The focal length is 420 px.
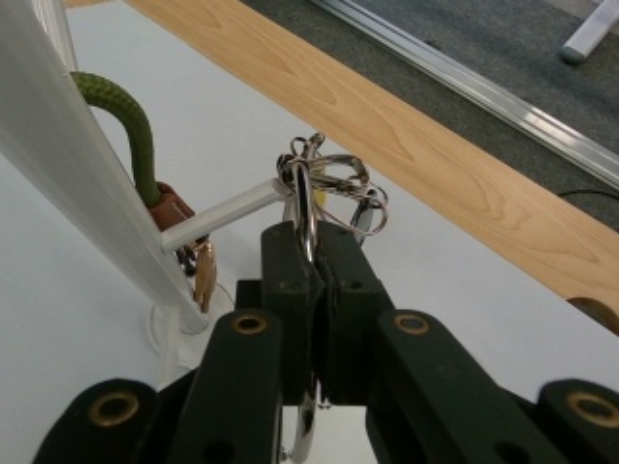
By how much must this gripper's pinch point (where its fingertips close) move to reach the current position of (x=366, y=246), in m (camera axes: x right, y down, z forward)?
(0.042, 0.004, 0.191)

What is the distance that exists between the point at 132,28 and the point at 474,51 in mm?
1164

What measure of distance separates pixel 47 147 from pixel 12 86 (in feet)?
0.052

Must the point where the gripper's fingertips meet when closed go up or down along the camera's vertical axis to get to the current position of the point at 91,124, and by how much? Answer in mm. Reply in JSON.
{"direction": "up", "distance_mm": 29}

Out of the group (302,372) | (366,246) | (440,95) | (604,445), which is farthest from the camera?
(440,95)

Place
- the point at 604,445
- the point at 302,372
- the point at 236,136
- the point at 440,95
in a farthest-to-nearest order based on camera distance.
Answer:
the point at 440,95 → the point at 236,136 → the point at 302,372 → the point at 604,445

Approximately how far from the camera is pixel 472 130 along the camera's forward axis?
118.4 cm

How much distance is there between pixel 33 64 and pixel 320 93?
1.096 ft

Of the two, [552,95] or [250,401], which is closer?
[250,401]

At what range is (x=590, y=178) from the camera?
3.785 ft

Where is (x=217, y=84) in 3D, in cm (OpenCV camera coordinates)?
(-7.8, -12.6, 35.0)

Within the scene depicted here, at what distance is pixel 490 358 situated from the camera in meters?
0.280

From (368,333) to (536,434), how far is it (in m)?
0.031

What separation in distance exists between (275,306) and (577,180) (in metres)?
1.281

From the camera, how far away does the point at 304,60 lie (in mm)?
394

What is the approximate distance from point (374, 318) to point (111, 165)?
70 millimetres

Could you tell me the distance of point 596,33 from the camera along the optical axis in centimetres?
129.1

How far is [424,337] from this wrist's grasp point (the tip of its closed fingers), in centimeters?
4.8

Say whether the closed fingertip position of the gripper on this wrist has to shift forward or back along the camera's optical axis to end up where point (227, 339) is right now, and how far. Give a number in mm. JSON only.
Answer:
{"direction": "back", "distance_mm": 45}

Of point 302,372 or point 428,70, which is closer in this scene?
point 302,372

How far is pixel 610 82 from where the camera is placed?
127.0 centimetres

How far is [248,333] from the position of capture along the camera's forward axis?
0.228 ft

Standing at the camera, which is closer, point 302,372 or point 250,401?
point 250,401

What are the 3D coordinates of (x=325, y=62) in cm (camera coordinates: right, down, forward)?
(1.4, -15.8, 39.5)

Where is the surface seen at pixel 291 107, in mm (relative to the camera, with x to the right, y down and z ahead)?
(-17, -110, 372)

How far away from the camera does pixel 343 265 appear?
0.091 m

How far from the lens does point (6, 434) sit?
235 millimetres
